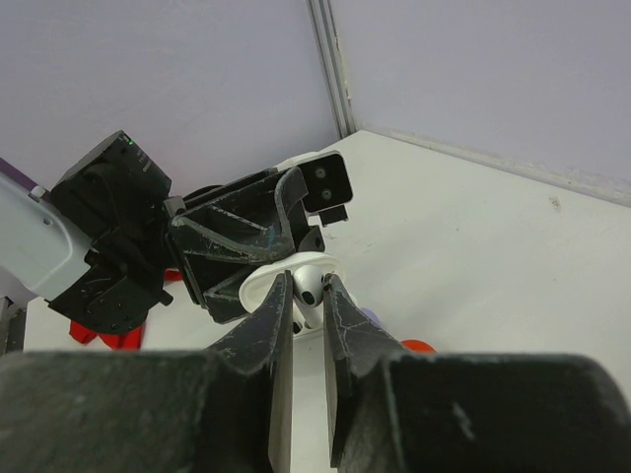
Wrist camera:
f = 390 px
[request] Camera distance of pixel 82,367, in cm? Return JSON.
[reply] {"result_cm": 3.4}
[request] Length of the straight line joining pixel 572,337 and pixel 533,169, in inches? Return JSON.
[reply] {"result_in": 10.9}
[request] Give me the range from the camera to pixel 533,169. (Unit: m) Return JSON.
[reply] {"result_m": 0.530}
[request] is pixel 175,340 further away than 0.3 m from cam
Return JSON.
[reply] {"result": true}
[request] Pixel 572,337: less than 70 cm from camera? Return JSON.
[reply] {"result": true}
